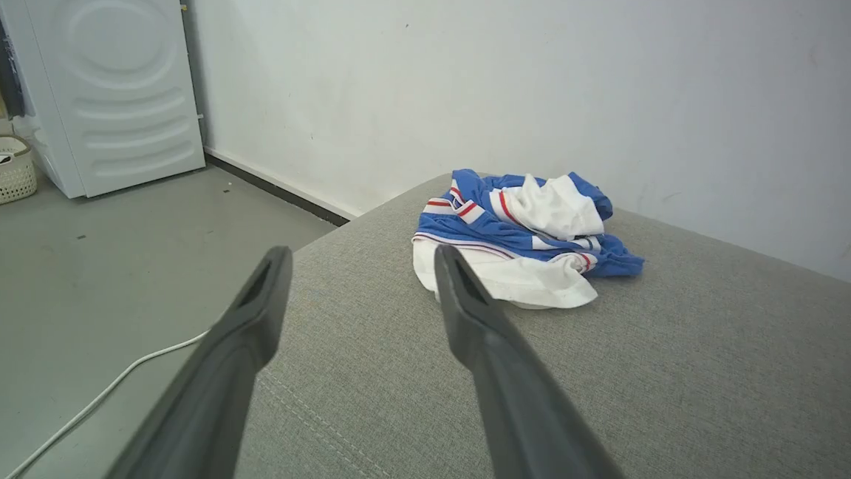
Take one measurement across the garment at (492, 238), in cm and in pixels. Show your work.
Real size: about 19.7 cm
Edge pixels: (414, 236), (620, 242)
Size in pixels = sqrt((620 - 414)^2 + (242 - 236)^2) = 206 px
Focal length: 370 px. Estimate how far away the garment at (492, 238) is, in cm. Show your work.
Distance = focal length * real size / size in pixels = 370 * 19.7 / 206 = 35.4 cm
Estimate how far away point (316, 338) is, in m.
0.29
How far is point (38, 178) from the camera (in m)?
1.31
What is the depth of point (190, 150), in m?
1.38
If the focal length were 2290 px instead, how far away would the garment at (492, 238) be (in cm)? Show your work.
Distance = focal length * real size / size in pixels = 2290 * 19.7 / 206 = 219.0 cm
